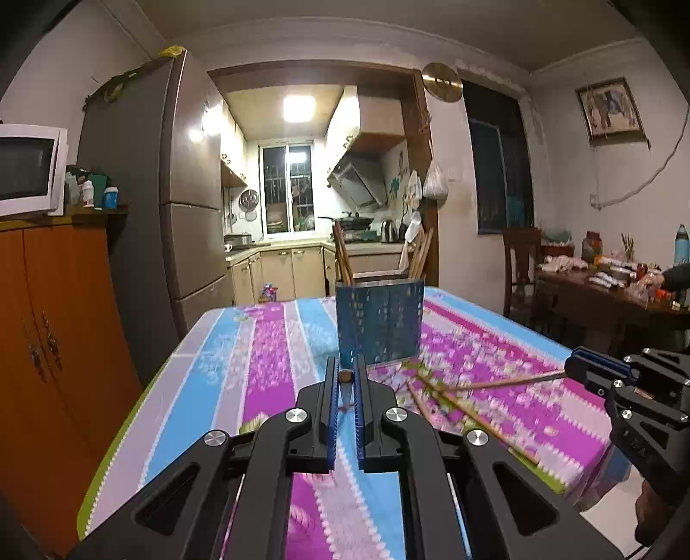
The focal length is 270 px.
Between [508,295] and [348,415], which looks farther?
[508,295]

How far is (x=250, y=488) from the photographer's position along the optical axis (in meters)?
0.049

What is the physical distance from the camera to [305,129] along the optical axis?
9.966 feet

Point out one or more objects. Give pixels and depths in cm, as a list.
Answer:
- tablecloth (242, 366): 44.3 cm

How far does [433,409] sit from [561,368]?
0.268 m

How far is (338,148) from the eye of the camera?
246.1 centimetres

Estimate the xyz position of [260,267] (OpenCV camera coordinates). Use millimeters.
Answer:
(-1005, -311, 3087)

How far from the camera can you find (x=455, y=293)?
1793mm

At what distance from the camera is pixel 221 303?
4.068 ft

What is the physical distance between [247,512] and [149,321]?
3.510ft

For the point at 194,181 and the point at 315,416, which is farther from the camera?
the point at 194,181

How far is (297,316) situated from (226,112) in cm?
252.7

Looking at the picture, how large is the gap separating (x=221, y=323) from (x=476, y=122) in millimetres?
2233

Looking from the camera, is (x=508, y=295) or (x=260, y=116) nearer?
(x=508, y=295)

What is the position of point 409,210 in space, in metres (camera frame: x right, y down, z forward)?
(0.485, -0.621, 1.867)

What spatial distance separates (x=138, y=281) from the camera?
0.787m

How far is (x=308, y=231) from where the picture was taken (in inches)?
149.56

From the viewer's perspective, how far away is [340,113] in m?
2.239
